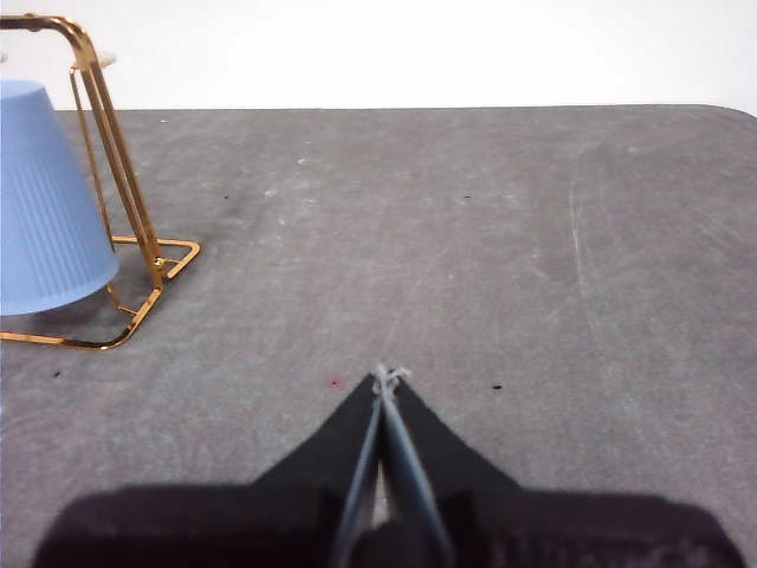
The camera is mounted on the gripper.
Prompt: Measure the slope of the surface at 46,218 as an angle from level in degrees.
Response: 84 degrees.

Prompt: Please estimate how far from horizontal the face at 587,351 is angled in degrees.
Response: 0 degrees.

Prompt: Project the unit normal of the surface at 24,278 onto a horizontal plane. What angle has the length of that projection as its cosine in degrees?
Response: 10 degrees.

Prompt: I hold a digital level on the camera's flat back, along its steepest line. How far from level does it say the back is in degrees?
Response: 55 degrees.

